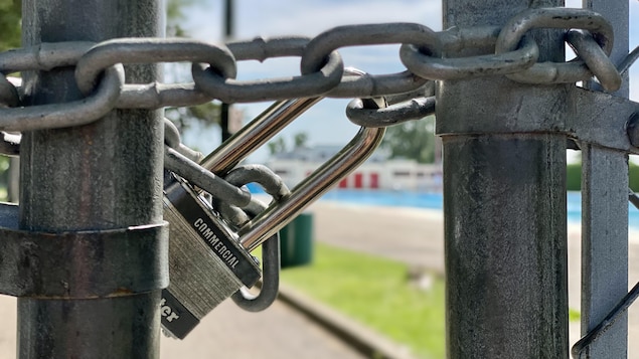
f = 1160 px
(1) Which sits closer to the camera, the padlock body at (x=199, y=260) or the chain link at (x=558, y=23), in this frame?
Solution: The chain link is nearer.
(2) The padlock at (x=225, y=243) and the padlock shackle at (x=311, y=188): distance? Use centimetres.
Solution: About 4.5 centimetres apart.
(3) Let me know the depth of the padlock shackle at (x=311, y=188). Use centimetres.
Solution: The camera is 42.7 centimetres from the padlock shackle at (x=311, y=188).
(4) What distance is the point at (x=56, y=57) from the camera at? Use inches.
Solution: Roughly 12.3 inches.
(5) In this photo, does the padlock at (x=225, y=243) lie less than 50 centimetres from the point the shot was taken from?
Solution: yes
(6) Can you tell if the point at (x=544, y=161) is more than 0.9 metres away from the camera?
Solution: no
